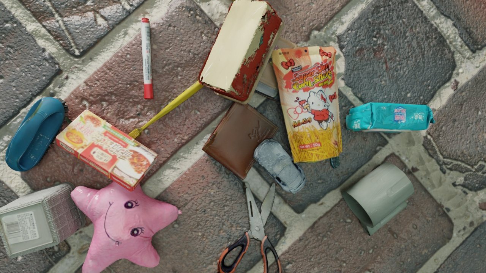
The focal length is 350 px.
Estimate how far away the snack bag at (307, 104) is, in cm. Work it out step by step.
Edge pixels: (305, 46), (313, 162)
Actual span parallel to the image plane ≈ 21.4 cm
Apparent span = √((313 - 305)² + (162 - 46)²) = 116 px
Distance from the camera = focal length × actual span / apparent span = 350 × 21.4 / 116 = 64.6 cm
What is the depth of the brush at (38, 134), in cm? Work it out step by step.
Edge pixels: (56, 98), (14, 170)
Actual span parallel to the image plane ≈ 13.9 cm
Apparent span = √((56 - 14)² + (170 - 98)²) = 83 px
Distance from the camera = focal length × actual span / apparent span = 350 × 13.9 / 83 = 58.6 cm
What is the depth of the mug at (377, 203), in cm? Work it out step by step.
Edge pixels: (355, 215), (408, 177)
Actual span parallel to the image plane ≈ 12.7 cm
Apparent span = √((408 - 355)² + (215 - 177)²) = 65 px
Distance from the camera = focal length × actual span / apparent span = 350 × 12.7 / 65 = 68.4 cm
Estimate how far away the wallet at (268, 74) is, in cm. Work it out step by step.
Edge pixels: (289, 40), (266, 97)
Actual span parallel to the image plane ≈ 11.5 cm
Apparent span = √((289 - 266)² + (97 - 40)²) = 61 px
Distance from the camera = focal length × actual span / apparent span = 350 × 11.5 / 61 = 66.0 cm
